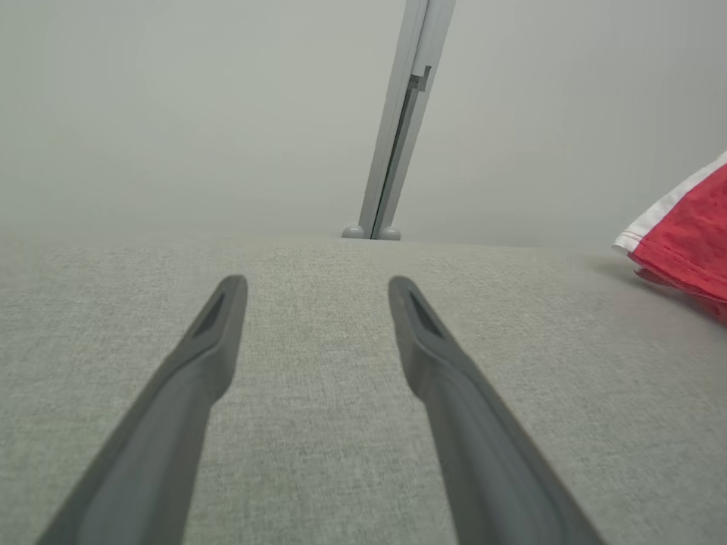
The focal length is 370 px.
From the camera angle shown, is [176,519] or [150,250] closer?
[176,519]

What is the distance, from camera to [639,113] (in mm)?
687

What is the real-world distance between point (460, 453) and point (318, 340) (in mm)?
151

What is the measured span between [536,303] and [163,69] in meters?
0.521

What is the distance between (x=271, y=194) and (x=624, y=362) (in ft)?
1.649

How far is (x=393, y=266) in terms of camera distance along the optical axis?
312mm

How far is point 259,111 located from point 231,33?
0.103 metres

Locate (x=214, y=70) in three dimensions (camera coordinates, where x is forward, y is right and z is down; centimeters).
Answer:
(47.5, -20.1, -27.6)

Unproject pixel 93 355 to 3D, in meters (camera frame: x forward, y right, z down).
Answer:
(0.172, -0.133, 0.041)

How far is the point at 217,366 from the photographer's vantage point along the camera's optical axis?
0.255 ft

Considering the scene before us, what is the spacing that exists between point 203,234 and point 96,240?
82 millimetres

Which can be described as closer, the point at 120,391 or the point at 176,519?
the point at 176,519

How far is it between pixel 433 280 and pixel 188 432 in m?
0.251

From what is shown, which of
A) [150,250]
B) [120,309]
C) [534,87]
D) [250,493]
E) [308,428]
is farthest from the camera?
[534,87]

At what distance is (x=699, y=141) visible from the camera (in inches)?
29.52

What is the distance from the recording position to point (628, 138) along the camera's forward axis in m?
0.711

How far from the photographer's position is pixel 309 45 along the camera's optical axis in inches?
19.28

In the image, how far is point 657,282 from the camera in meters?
0.379

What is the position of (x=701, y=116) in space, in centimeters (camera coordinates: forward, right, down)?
(72.0, 64.2, -29.5)

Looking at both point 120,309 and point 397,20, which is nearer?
point 120,309

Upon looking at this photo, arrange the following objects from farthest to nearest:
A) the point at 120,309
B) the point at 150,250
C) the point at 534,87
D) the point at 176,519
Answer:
the point at 534,87 > the point at 150,250 > the point at 120,309 > the point at 176,519

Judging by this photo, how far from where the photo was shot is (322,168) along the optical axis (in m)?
0.592

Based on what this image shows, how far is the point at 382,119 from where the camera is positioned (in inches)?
22.62
